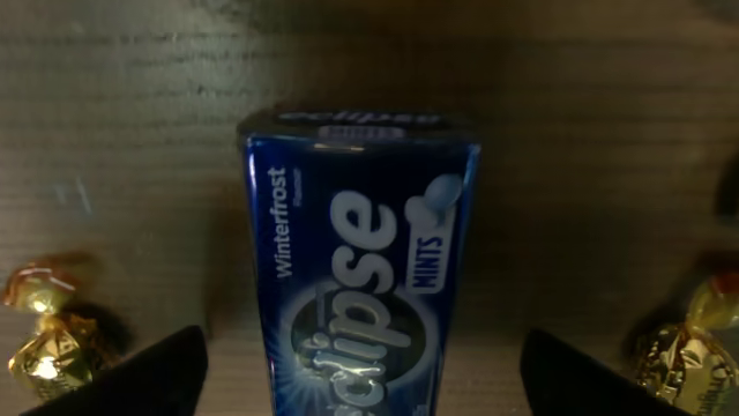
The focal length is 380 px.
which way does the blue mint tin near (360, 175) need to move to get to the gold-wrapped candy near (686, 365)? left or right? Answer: right
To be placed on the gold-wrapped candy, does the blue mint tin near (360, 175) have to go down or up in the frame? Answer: down
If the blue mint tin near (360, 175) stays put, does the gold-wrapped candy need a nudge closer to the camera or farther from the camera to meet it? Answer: closer
